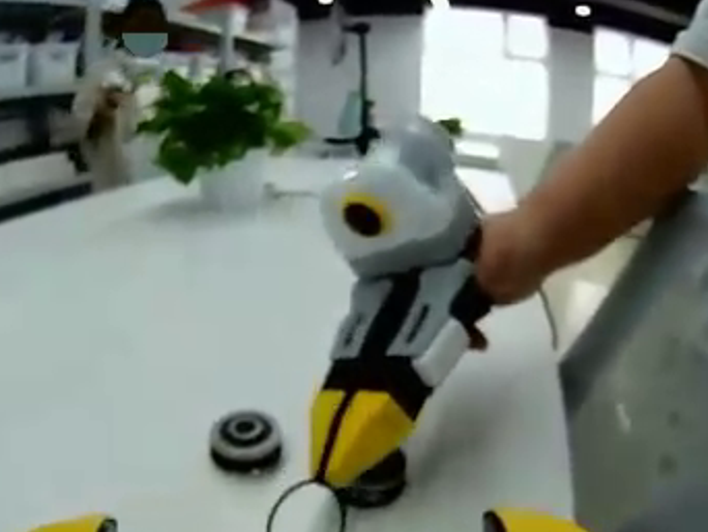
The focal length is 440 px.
By my estimate, the spot at pixel <34, 150> is 7 feet from the camera.
The estimated depth of the spot at pixel <54, 193> from the camera is 7 feet.
Out of the spot at pixel <112, 257> and the spot at pixel <595, 73>, closest to the camera is the spot at pixel <112, 257>.
Measured in 3D, the distance from the spot at pixel <34, 150> to the spot at pixel <620, 69> is 18 feet.
The straight-line distance between the spot at pixel <365, 524> and the spot at pixel <595, 73> is 18 feet.
The range from the camera to the spot at pixel <620, 69> is 13 feet.
distance from the spot at pixel <251, 501> to the spot at pixel <54, 193> is roughly 9 feet
